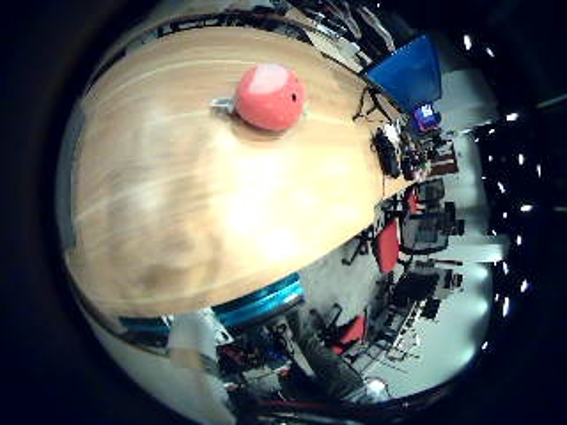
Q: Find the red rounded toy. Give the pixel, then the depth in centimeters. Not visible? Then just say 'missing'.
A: (270,98), 15.7 cm
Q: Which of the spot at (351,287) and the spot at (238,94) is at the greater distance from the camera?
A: the spot at (351,287)
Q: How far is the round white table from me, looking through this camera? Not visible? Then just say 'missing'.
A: missing
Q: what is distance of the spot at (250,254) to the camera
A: 20.1 cm
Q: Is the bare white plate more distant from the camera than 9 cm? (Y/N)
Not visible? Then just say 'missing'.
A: missing
